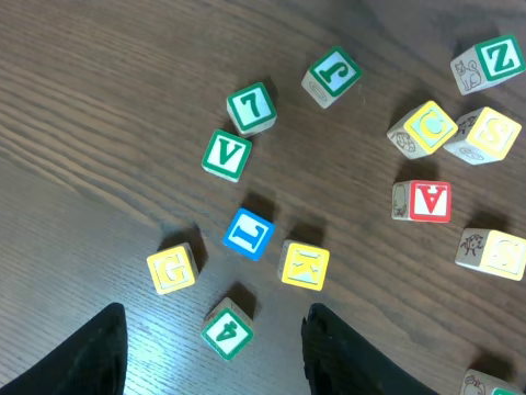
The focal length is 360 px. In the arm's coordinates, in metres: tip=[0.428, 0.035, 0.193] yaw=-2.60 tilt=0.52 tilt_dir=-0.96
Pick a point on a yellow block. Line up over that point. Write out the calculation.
Yellow block: pixel (171, 262)
Where the gripper would land: (219, 254)
Gap right in the image ≈ -0.036 m
Gap up in the image ≈ -0.003 m
Image right, in the arm's axes = (cos(yaw), sin(yaw)) = (cos(-2.60), sin(-2.60)) = (-0.857, -0.516)
Image up, in the arm's axes = (-sin(yaw), cos(yaw)) = (0.516, -0.857)
Move = gap right · image right + gap up · image up = -0.036 · (-0.857, -0.516) + (-0.003) · (0.516, -0.857) = (0.029, 0.021) m
New position = tip + move = (0.428, 0.035) + (0.029, 0.021) = (0.457, 0.056) m
Length of the move = √(0.029² + 0.021²) = 0.036 m
Lined up already (within 0.02 m)? 0.036 ≥ 0.02, so no
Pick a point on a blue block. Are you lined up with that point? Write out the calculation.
Blue block: pixel (249, 234)
Where the gripper would land: (219, 254)
Gap right in the image ≈ 0.022 m
Gap up in the image ≈ 0.018 m
Image right, in the arm's axes = (cos(yaw), sin(yaw)) = (cos(-2.60), sin(-2.60)) = (-0.857, -0.516)
Image up, in the arm's axes = (-sin(yaw), cos(yaw)) = (0.516, -0.857)
Move = gap right · image right + gap up · image up = 0.022 · (-0.857, -0.516) + 0.018 · (0.516, -0.857) = (-0.010, -0.027) m
New position = tip + move = (0.428, 0.035) + (-0.010, -0.027) = (0.418, 0.008) m
Length of the move = √((-0.010)² + (-0.027)²) = 0.029 m
Lined up (within 0.02 m)? 0.029 ≥ 0.02, so no
